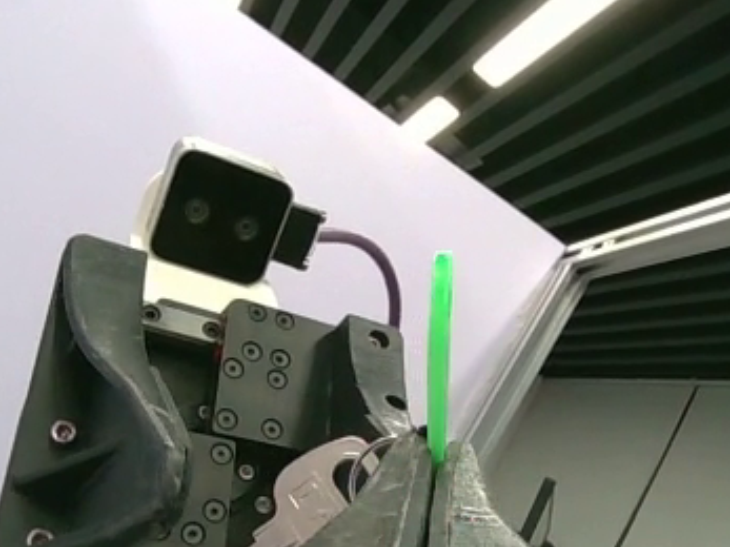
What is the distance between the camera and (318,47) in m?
3.62

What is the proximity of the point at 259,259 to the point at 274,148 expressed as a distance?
52.9cm

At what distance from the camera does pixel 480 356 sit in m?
0.85

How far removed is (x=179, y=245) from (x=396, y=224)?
21.88 inches

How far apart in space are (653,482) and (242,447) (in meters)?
4.05

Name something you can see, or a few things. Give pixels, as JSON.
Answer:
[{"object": "tag", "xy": [440, 339]}]

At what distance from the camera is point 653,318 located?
4045 mm

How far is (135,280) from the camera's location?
249 millimetres

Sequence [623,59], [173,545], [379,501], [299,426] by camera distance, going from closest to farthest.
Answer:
1. [379,501]
2. [173,545]
3. [299,426]
4. [623,59]

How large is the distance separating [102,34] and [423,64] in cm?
259.5

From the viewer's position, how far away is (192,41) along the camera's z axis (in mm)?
815

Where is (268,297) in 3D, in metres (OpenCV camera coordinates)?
(-0.035, 0.009, 0.311)

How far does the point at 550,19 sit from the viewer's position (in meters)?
2.62

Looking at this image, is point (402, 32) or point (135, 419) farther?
point (402, 32)

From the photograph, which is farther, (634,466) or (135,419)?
(634,466)

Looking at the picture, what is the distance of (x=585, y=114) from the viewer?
3.04 metres

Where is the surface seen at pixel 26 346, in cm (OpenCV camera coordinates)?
(-29.1, 6.5, 75.0)

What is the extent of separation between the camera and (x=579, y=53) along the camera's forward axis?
9.134 ft
